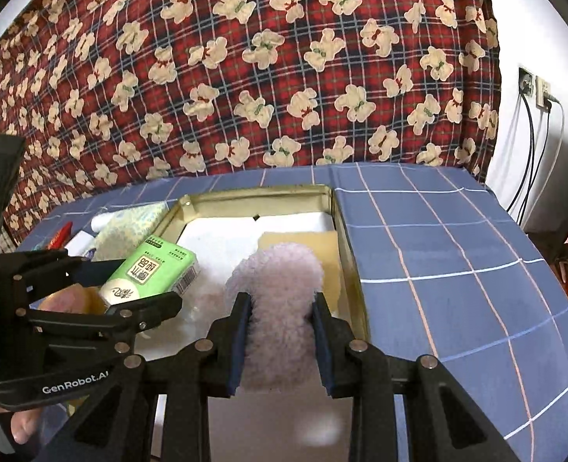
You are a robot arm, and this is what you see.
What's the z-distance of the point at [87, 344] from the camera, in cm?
Looks like 6.6 centimetres.
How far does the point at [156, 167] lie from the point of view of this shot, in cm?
It's about 46.1 centimetres away.
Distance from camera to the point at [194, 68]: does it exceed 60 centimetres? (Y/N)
N.
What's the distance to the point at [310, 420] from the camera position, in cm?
It's about 12.0 centimetres away.
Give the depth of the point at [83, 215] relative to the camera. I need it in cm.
The camera is 41.2 centimetres from the point at [83, 215].
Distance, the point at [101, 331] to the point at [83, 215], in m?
Roughly 0.510 metres in a straight line.
